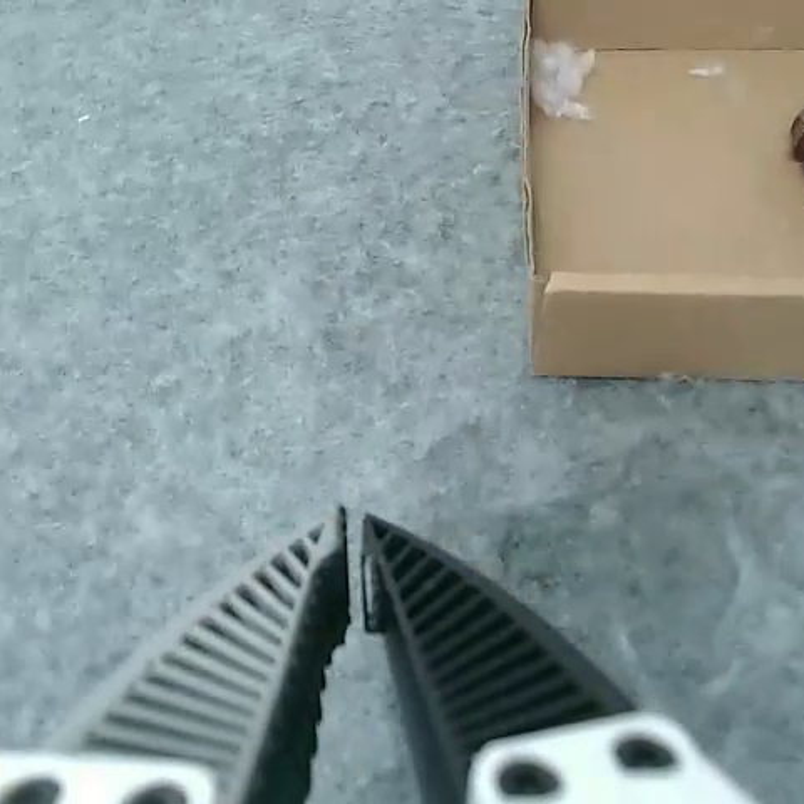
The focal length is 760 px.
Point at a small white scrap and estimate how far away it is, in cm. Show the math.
Pixel: (558, 66)
Edges: (531, 78), (583, 81)
Size in the image = sqrt((583 - 531)**2 + (81 - 78)**2) = 52 px
Actual size ~ 1.8 cm
Distance = focal length * actual size / size in the image = 760 * 1.8 / 52 = 26.3 cm
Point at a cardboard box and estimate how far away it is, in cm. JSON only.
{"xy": [689, 255], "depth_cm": 22.9}
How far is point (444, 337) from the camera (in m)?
0.22
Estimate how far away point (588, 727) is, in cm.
7.9
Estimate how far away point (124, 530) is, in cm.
19.7
